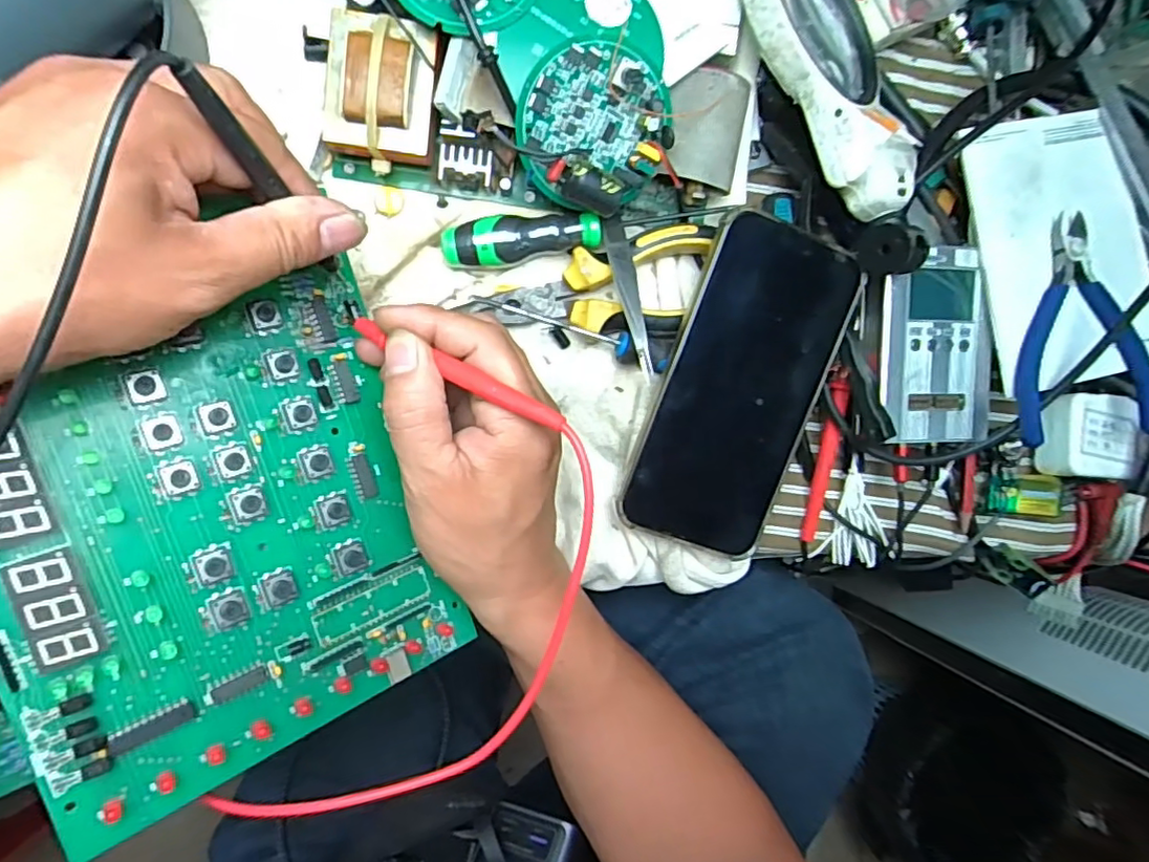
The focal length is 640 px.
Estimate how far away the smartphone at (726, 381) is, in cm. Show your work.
Edge pixels: (803, 230), (683, 541)
Real size across the view ≈ 16.5 cm
Apparent size = √((803 - 683)² + (541 - 230)²) = 333 px
Distance = focal length · real size / apparent size = 640 · 16.5 / 333 = 31.7 cm
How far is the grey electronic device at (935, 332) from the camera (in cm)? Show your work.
Edge pixels: (935, 246), (935, 443)
Real size across the view ≈ 10.5 cm
Apparent size = 443 - 246 = 197 px
Distance = focal length · real size / apparent size = 640 · 10.5 / 197 = 34.1 cm
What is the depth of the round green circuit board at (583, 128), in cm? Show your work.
Edge pixels: (597, 40), (597, 214)
Real size across the view ≈ 7.8 cm
Apparent size = 214 - 40 = 174 px
Distance = focal length · real size / apparent size = 640 · 7.8 / 174 = 28.7 cm
